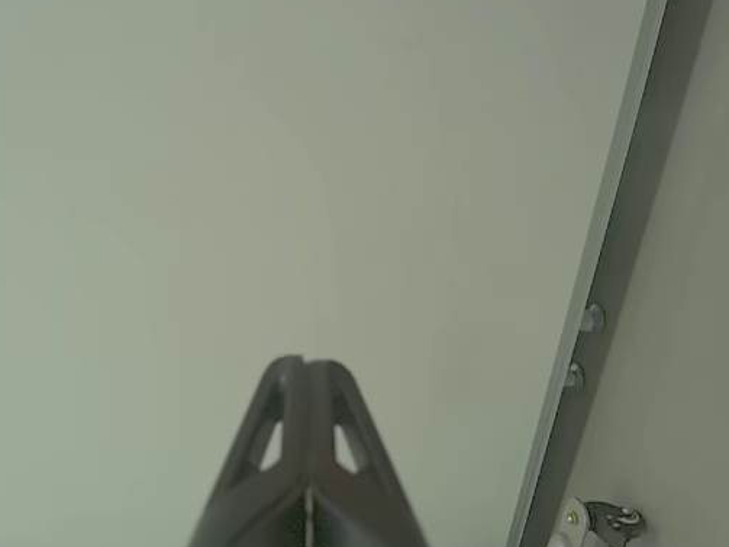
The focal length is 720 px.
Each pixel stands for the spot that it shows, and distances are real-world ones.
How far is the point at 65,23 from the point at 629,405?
0.719m

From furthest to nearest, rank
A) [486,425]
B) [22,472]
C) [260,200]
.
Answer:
[486,425], [22,472], [260,200]

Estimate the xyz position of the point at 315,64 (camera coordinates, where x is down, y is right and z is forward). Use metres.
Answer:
(-0.188, -0.045, 0.655)

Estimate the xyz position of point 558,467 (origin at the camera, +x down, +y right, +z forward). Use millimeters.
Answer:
(270, 268, 1000)

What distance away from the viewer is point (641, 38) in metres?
0.704

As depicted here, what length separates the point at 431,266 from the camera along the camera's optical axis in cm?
77.4

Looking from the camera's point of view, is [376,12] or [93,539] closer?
[376,12]

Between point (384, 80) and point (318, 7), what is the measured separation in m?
0.089

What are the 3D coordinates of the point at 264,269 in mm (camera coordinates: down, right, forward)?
(-4, -104, 736)

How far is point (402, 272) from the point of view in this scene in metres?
0.770

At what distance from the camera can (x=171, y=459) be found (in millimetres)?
818

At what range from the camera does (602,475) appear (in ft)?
2.973

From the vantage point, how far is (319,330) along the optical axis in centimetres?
78.3

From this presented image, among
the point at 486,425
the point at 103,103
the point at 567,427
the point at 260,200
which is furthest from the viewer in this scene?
the point at 567,427

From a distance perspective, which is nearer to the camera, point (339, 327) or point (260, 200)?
point (260, 200)

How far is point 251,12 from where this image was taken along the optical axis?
0.625 meters

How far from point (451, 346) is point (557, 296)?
0.129 meters

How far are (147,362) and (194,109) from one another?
0.918 ft

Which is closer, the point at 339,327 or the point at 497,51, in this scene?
the point at 497,51

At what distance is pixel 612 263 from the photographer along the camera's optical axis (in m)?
0.889

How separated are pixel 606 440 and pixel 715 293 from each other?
26.3 centimetres

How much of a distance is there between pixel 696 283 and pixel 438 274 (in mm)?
253

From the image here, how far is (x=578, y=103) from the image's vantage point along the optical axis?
0.721m
